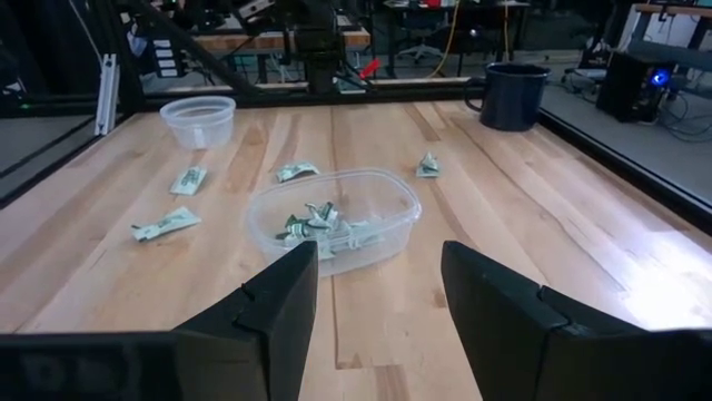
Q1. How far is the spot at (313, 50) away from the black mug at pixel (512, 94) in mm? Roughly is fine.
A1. about 355 mm

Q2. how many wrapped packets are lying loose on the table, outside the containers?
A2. There are four loose packets on the table.

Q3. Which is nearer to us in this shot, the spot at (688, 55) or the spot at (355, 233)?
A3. the spot at (355, 233)

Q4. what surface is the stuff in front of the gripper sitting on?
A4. A light wooden tabletop.

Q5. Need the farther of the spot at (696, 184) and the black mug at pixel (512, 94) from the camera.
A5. the spot at (696, 184)

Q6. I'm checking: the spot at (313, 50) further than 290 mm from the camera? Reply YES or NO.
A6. YES

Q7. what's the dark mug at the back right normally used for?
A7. It's normally used for drinking hot drinks like coffee or tea.

